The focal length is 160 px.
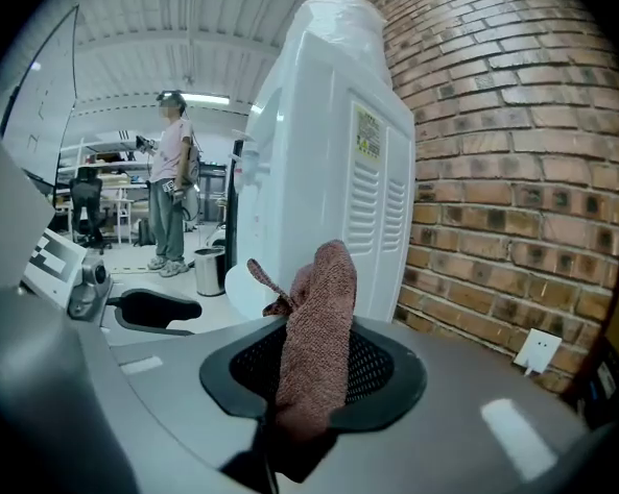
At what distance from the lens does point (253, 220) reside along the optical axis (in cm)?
35.6

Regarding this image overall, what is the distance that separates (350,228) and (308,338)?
0.460ft

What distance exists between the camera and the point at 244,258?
377 millimetres

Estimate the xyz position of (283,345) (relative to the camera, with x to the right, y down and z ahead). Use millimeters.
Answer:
(-15, 58, 85)

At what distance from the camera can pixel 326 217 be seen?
16.4 centimetres

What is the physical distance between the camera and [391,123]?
195 mm

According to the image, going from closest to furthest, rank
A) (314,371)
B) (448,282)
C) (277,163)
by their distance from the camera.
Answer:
1. (314,371)
2. (277,163)
3. (448,282)

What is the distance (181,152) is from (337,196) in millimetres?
1619

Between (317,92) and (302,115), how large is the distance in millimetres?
41

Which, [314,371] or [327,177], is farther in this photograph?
[327,177]

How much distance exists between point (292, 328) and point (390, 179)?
0.242 meters

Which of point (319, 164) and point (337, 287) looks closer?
point (337, 287)

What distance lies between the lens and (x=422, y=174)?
35.3 centimetres

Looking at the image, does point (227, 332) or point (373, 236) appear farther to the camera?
point (373, 236)

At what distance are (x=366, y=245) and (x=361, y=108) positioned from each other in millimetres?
189

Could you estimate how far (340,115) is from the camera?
0.478ft

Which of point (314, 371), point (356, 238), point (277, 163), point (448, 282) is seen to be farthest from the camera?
point (448, 282)

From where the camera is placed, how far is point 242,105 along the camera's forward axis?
2494 millimetres

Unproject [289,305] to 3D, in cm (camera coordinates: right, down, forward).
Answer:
(-1.3, 4.0, 10.3)

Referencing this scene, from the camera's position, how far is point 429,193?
0.344m

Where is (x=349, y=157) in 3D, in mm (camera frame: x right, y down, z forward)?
(46, -104, 164)

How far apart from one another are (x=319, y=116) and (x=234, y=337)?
199mm

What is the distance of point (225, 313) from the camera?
861 mm
